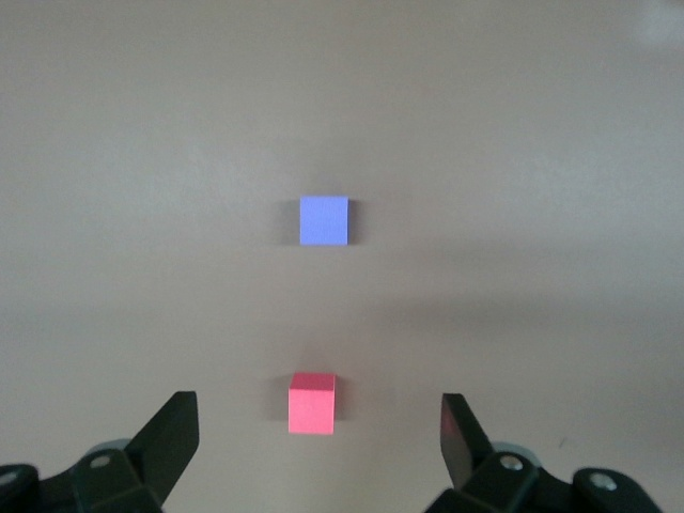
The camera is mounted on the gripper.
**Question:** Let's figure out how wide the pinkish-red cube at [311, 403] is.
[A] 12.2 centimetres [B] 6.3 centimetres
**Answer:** B

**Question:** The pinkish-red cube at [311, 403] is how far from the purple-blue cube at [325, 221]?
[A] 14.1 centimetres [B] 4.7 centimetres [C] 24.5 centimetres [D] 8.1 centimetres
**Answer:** C

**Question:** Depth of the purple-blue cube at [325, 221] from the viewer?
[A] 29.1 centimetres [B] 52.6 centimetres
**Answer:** B

